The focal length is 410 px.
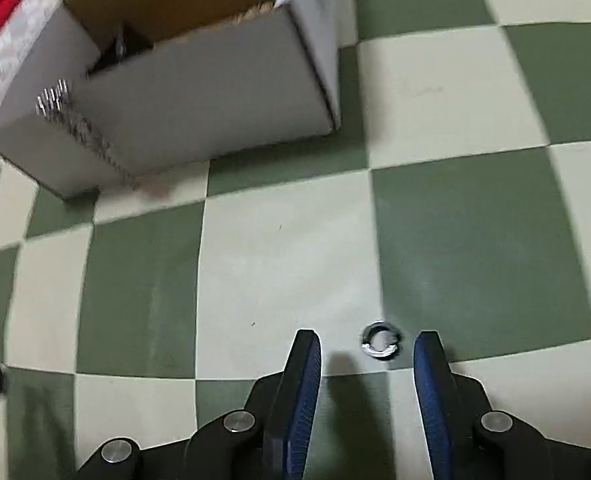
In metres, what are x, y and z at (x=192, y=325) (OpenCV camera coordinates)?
(-0.044, 0.035, 0.166)

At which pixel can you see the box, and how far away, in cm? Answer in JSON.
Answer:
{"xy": [209, 99], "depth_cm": 15.8}

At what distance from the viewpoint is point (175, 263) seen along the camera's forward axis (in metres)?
0.181

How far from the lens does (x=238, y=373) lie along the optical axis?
152 mm

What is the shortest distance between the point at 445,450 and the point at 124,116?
0.558ft

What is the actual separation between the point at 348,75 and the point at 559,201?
0.115 metres

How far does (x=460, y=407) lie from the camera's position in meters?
0.077

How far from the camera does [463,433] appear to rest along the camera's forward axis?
0.230 feet

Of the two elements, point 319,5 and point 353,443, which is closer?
point 353,443

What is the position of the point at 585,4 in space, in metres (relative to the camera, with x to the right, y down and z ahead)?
(0.159, -0.139, 0.163)

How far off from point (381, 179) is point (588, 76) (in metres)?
0.116

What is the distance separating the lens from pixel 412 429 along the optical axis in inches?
4.86

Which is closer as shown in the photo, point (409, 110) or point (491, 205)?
point (491, 205)

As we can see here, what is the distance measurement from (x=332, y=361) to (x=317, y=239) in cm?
4.8

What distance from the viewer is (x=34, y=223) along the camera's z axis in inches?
9.28

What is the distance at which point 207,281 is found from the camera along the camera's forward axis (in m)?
0.172

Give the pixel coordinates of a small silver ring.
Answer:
(381,343)

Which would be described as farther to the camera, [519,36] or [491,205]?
[519,36]

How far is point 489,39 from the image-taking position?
0.172 metres
